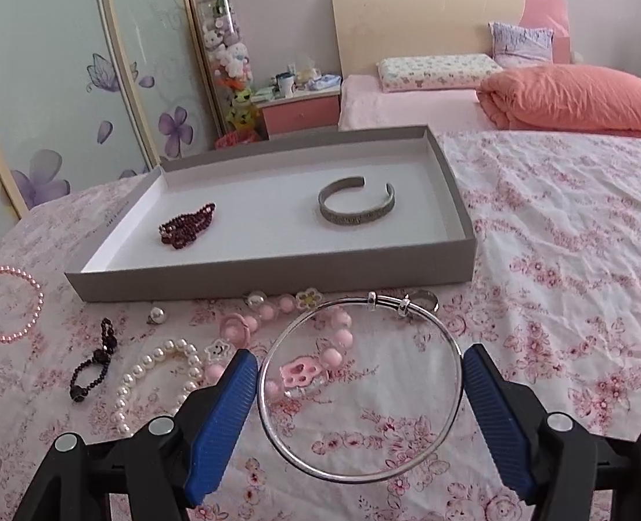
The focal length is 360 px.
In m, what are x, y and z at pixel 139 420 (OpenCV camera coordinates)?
(-0.110, 0.093, 0.178)

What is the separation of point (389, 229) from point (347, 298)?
2.98 inches

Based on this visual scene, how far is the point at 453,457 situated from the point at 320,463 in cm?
6.0

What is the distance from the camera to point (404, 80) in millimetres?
1556

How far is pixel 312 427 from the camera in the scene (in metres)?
0.161

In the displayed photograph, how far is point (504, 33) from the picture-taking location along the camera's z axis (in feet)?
5.078

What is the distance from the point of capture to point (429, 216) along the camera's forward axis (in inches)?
10.77

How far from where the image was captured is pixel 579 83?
0.837m

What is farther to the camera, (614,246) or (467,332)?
(614,246)

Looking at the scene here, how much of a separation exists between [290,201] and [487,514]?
289 mm

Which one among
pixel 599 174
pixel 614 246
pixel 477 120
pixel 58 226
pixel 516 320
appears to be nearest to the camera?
pixel 516 320

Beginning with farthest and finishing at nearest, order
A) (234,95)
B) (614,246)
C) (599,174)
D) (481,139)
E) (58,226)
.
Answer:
(234,95) → (58,226) → (481,139) → (599,174) → (614,246)

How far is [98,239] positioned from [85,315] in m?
0.078

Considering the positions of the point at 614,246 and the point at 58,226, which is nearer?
the point at 614,246

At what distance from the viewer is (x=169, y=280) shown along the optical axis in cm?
23.6

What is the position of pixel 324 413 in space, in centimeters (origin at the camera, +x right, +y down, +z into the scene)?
(0.1, 7.5, 16.6)

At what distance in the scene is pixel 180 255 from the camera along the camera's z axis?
0.298m

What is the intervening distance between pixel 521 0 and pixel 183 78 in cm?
207.7

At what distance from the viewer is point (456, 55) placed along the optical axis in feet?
5.723

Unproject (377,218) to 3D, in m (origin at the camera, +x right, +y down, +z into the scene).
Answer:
(0.045, -0.033, 0.282)

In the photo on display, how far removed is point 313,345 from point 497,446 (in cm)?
13.5

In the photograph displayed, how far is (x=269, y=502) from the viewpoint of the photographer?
13.4 cm

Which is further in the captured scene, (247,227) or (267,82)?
(267,82)
